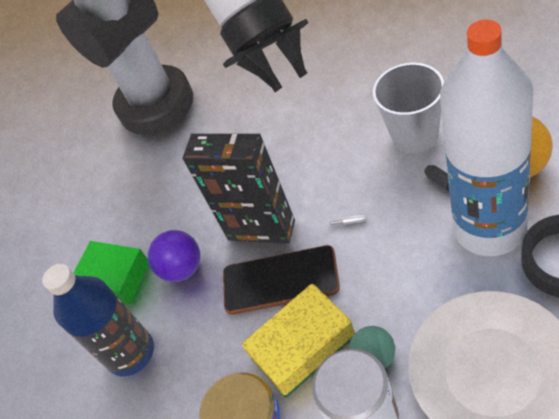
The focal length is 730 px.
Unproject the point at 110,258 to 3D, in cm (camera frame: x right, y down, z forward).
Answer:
(-22.0, 6.4, 95.7)

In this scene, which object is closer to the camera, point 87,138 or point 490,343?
point 490,343

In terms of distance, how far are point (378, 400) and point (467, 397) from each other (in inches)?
5.45

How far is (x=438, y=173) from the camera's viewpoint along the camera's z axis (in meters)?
0.926

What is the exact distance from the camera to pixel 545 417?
0.726 meters

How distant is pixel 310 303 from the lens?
0.839m

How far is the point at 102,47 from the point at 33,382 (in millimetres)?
439

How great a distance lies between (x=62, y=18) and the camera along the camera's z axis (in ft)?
3.225

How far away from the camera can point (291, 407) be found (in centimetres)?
81.4

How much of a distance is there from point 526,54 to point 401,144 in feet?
0.793

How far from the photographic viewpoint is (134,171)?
3.568 feet

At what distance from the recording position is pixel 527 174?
2.528 ft

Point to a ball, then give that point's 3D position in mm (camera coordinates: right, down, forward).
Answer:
[174, 255], at (-130, 57, 903)

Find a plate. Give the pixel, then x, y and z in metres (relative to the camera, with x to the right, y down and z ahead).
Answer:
(494, 360), at (0.232, 0.163, 0.783)

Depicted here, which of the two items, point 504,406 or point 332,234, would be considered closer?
point 504,406

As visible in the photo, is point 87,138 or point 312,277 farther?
point 87,138

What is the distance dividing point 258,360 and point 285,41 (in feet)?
1.183

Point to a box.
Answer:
[114,267]

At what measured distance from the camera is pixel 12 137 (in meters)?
1.201

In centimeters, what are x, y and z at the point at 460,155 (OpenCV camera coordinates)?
(18.3, -5.4, 73.2)
